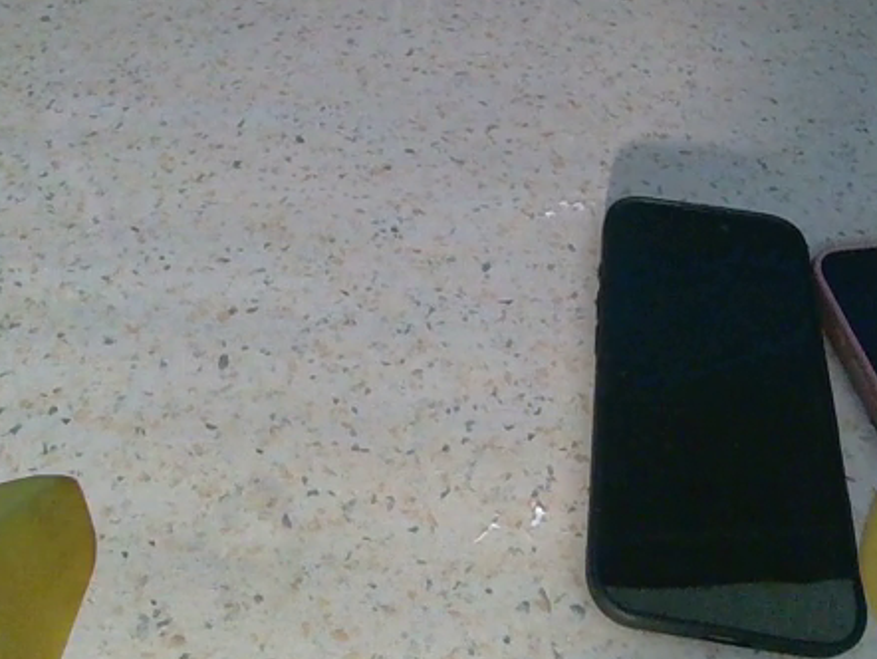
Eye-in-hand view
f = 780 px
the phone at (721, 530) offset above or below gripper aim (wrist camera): 9.5 centimetres down
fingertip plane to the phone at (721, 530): 8.7 centimetres
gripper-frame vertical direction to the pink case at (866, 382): down
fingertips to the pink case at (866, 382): 20.5 centimetres
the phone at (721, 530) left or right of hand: right
